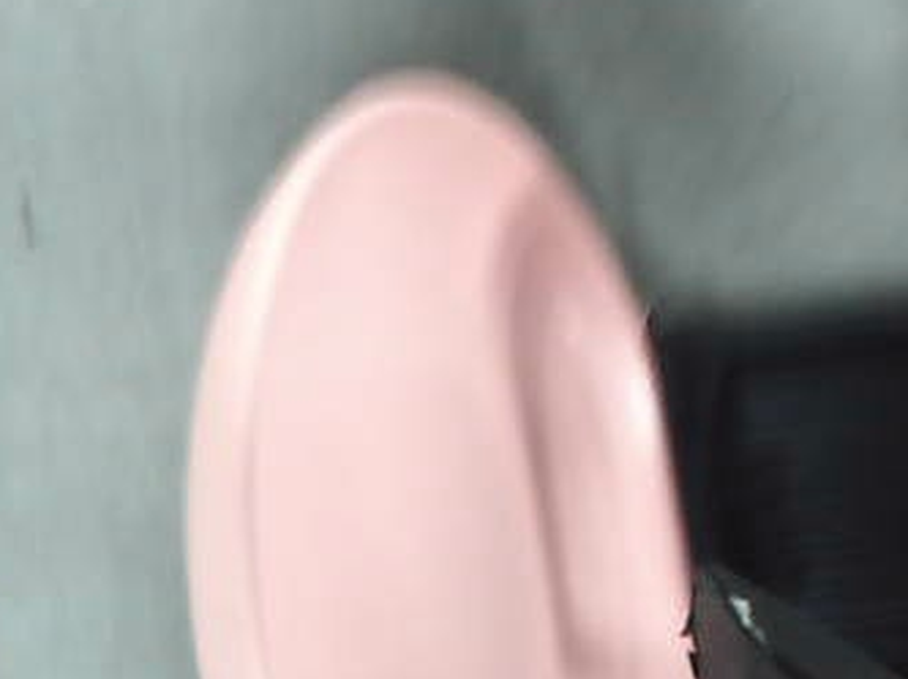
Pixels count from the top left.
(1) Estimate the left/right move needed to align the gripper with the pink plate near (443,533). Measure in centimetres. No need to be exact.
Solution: 2 centimetres right
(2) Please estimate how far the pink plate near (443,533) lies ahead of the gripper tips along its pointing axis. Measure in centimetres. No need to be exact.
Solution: ~13 centimetres
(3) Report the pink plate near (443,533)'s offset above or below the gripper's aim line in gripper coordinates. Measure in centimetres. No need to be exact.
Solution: 7 centimetres down
